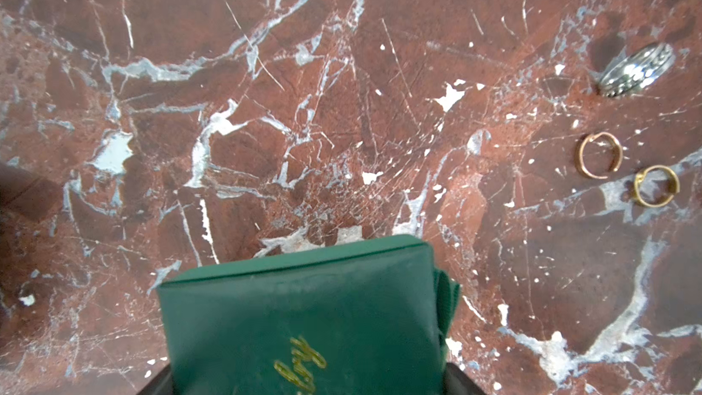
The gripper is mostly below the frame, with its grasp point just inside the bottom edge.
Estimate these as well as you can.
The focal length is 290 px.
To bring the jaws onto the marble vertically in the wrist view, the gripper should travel 68 millimetres up.
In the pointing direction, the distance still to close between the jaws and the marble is 76 millimetres.
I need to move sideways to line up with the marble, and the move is 57 millimetres left.
